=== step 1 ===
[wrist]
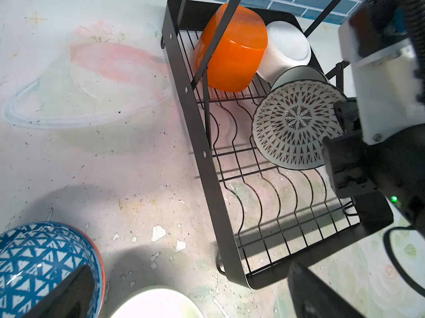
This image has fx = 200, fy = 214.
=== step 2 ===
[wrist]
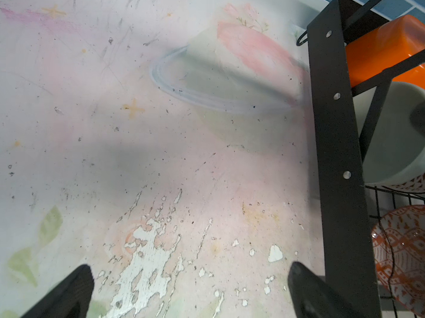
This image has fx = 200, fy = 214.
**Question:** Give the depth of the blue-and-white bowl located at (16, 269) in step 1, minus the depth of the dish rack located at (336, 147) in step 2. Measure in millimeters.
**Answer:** -49 millimetres

